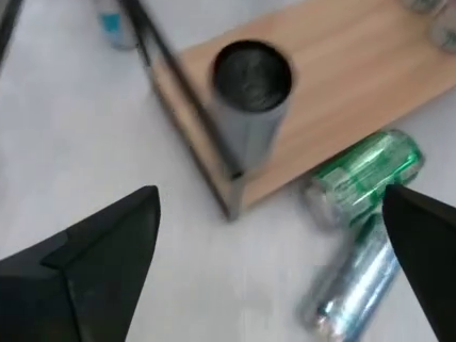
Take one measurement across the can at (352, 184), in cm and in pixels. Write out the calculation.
Actual size ~ 13.4 cm
Opposite edges: (310, 211), (417, 145)
Size in the image = sqrt((417 - 310)**2 + (211 - 145)**2) = 126 px
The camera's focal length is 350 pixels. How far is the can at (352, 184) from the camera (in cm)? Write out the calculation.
Distance from the camera = focal length * actual size / size in the image = 350 * 13.4 / 126 = 37.2 cm
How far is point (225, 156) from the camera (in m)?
0.215
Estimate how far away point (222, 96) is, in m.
0.215
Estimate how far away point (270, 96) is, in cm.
21.8
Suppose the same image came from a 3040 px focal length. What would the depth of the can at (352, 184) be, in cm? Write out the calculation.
Distance from the camera = focal length * actual size / size in the image = 3040 * 13.4 / 126 = 323.3 cm
